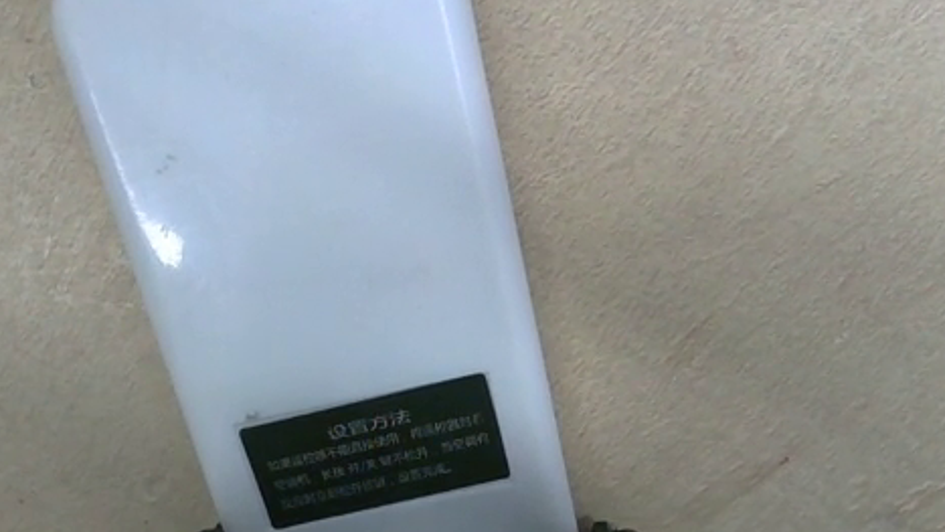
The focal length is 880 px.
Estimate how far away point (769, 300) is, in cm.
13.9
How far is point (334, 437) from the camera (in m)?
0.127
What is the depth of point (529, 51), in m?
0.128
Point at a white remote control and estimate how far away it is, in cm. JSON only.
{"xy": [264, 31], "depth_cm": 11.0}
